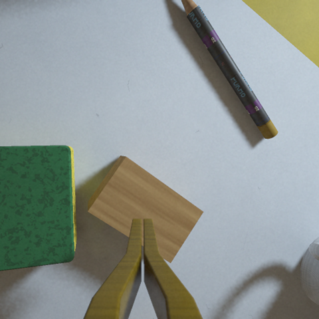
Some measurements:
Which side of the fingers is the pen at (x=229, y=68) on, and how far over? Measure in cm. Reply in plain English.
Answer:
The off-center distance of the pen at (x=229, y=68) from the gripper centerline is 6.6 cm right.
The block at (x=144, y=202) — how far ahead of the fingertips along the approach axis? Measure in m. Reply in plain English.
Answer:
The remaining forward travel before the fingers are even with the block at (x=144, y=202) is 0.023 m.
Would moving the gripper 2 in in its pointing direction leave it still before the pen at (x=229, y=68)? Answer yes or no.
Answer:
yes
